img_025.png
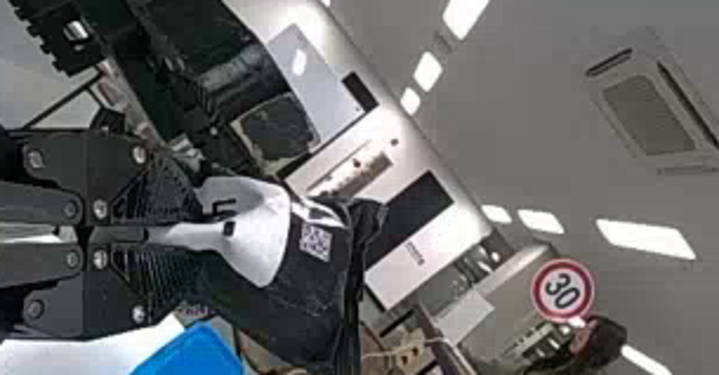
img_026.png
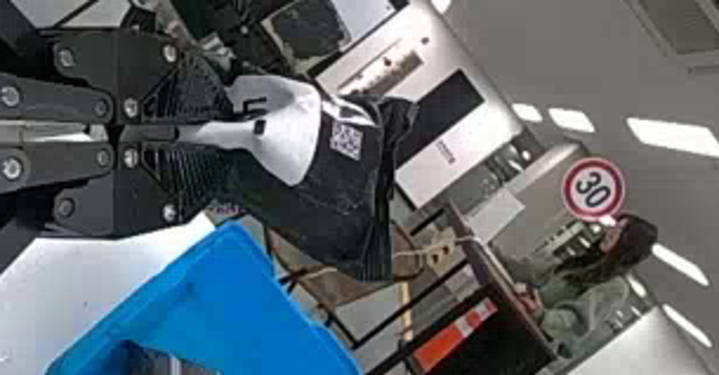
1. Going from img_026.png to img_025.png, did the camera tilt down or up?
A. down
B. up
B
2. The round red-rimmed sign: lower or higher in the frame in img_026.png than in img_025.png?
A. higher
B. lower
A
